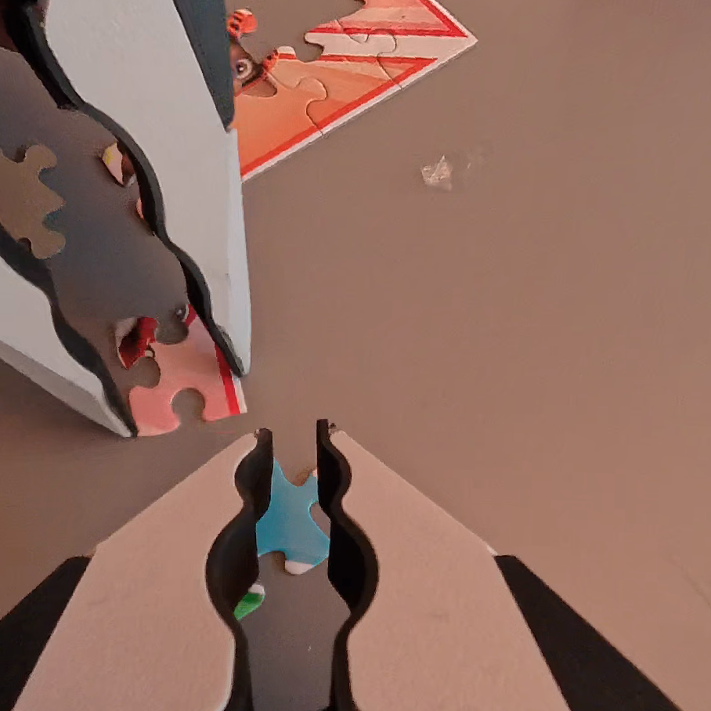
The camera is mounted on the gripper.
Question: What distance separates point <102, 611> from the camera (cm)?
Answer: That's 7.5 cm.

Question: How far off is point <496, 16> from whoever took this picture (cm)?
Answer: Point <496, 16> sits about 26.1 cm away.

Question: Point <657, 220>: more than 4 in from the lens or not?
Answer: yes

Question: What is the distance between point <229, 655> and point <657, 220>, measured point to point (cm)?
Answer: That's roughly 19.9 cm.

